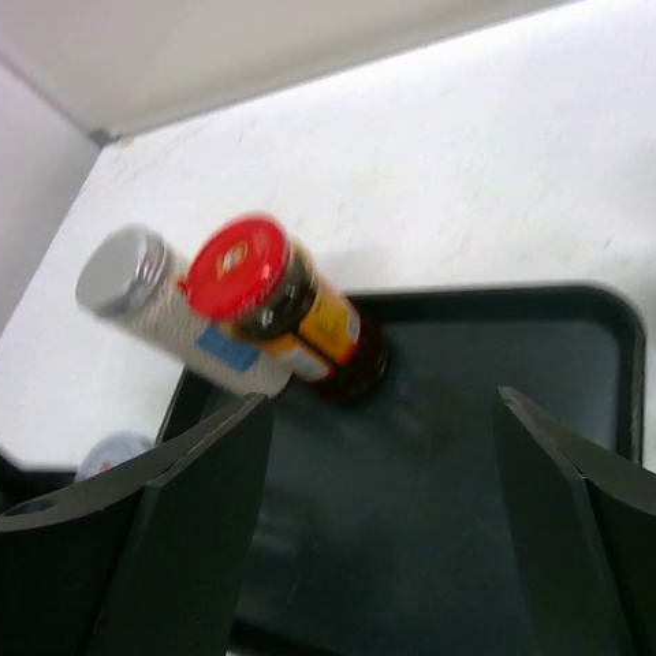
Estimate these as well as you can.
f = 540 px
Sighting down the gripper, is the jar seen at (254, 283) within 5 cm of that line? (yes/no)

no

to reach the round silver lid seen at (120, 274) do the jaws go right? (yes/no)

no

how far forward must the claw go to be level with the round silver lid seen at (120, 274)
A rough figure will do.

That'd be 14 cm.

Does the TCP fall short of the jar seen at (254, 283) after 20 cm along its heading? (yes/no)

no

